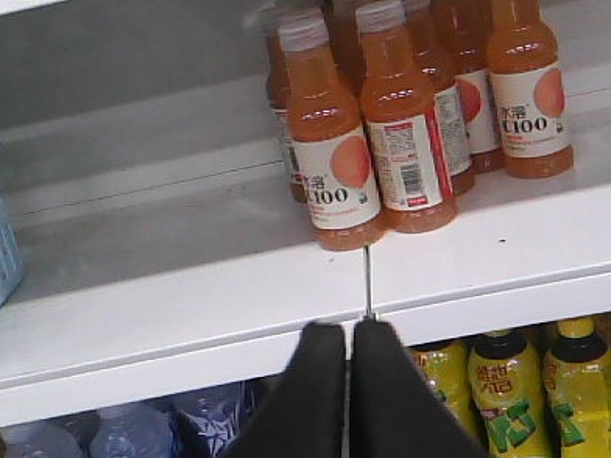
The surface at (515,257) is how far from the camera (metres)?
Around 0.591 m.
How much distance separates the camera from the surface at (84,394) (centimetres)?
Around 60.8 cm.
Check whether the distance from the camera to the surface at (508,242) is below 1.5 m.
Yep.
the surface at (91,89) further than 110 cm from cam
Nope.
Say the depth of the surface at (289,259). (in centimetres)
Around 69.0 cm.
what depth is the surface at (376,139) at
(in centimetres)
Around 64.3 cm.
